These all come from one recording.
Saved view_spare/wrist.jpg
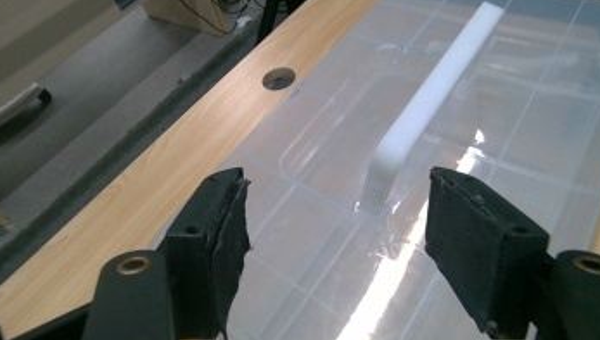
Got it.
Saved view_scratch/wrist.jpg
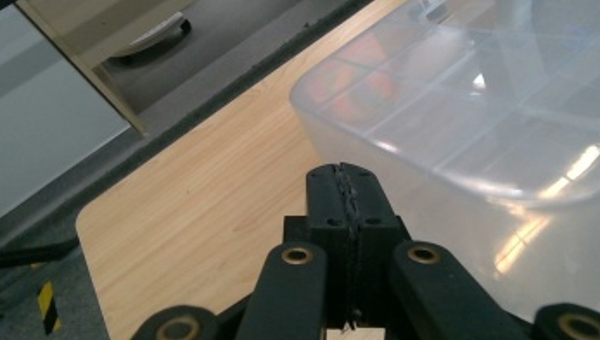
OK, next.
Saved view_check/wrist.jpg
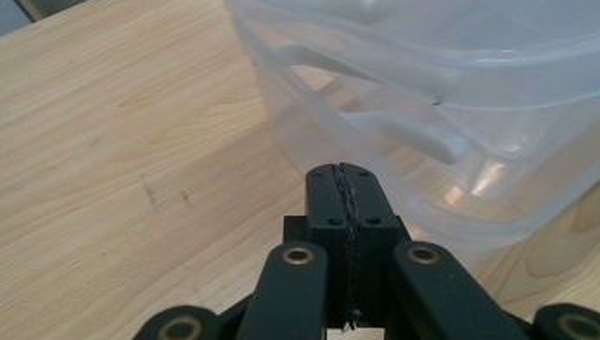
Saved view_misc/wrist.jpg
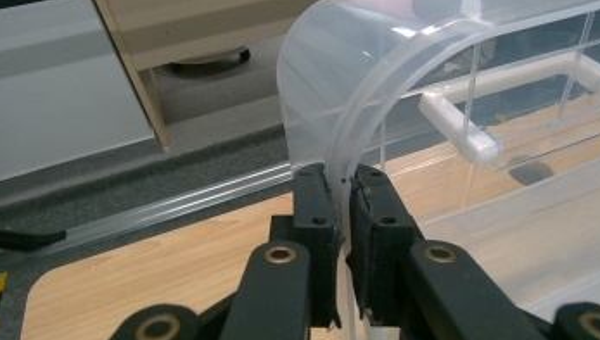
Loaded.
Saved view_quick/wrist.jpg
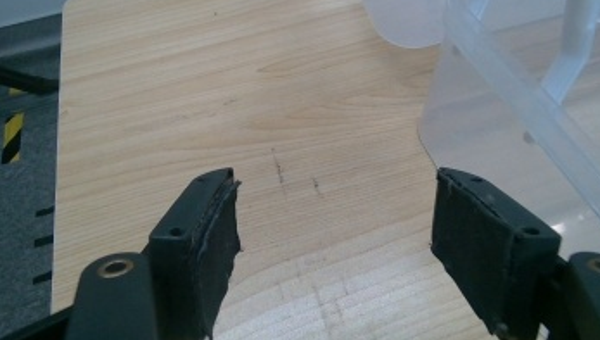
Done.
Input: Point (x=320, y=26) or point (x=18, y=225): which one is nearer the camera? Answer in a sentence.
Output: The nearer one is point (x=320, y=26).
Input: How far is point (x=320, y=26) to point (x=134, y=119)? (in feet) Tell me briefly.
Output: Just about 0.6 ft.
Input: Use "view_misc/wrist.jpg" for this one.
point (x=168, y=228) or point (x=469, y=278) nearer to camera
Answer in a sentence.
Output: It looks like point (x=469, y=278) is nearer.
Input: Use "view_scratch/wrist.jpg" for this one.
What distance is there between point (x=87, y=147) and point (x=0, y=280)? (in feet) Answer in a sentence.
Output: I'd say 1.7 ft.
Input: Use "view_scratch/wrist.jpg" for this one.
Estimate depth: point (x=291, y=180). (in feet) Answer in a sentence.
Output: Point (x=291, y=180) sits about 1.4 ft away.
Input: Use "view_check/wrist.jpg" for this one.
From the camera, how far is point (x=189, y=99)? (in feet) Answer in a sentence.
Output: Its depth is about 1.0 ft.
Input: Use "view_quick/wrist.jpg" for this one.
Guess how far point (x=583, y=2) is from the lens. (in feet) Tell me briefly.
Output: Around 0.4 ft.
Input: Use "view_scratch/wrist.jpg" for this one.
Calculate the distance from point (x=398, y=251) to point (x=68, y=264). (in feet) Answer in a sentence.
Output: It comes to 4.6 ft.
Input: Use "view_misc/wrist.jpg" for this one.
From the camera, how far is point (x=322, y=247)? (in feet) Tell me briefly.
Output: Somewhere near 0.3 ft.
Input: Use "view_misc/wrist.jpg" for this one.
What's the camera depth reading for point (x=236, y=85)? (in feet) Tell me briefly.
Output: Roughly 5.6 ft.
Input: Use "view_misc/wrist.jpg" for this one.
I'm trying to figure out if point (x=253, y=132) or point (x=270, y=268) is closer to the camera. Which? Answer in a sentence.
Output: The closer one is point (x=270, y=268).
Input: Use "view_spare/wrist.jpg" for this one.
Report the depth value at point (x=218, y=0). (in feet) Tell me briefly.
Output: Approximately 5.7 ft.
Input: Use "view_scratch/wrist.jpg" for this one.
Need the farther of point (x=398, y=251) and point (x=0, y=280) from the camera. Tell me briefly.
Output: Farther: point (x=0, y=280)
